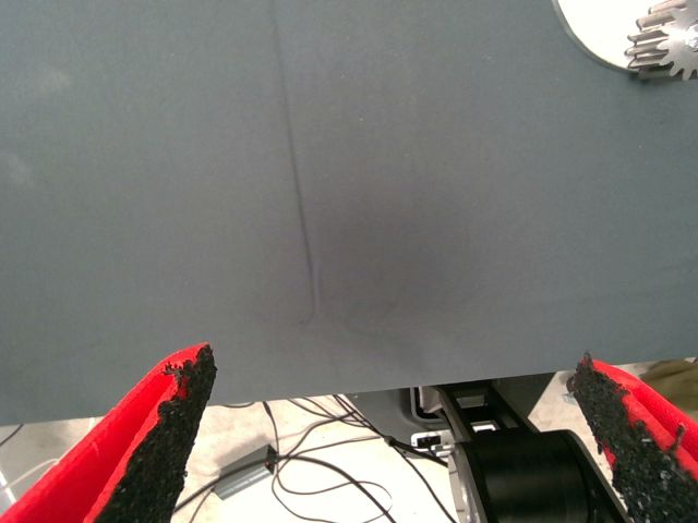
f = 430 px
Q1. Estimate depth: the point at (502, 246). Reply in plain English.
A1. 29.4cm or so.

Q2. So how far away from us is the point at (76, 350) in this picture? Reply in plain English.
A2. Close to 31.5cm.

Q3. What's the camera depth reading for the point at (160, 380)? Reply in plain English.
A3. Roughly 7.9cm from the viewpoint.

